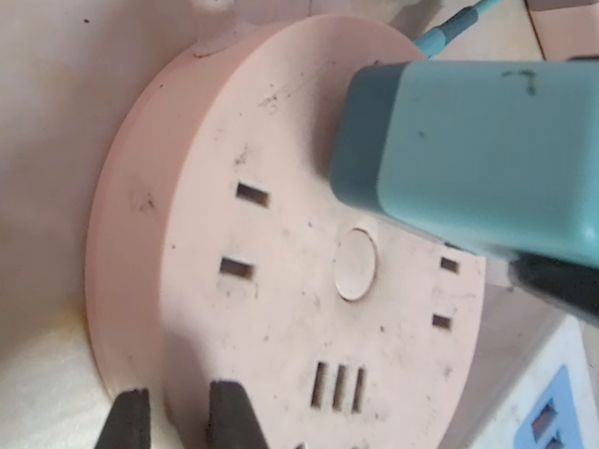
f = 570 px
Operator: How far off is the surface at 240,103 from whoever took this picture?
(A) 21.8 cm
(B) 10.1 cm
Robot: (B)
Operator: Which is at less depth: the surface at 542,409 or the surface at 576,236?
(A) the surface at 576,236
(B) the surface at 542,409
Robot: (A)
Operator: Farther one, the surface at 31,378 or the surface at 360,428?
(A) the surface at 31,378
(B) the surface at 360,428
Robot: (B)
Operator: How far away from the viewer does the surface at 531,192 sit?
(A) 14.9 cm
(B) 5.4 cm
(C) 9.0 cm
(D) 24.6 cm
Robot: (C)
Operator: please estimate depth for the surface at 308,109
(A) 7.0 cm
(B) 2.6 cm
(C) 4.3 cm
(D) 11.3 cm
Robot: (D)
